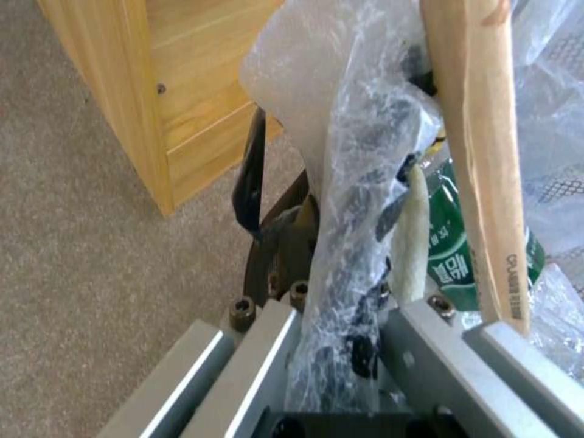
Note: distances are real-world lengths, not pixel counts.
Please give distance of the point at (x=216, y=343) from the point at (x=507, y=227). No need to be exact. 10 centimeters
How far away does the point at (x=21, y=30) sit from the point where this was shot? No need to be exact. 47 centimeters
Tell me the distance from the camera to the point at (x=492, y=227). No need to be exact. 10 centimeters
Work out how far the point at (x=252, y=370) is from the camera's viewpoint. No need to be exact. 7 centimeters
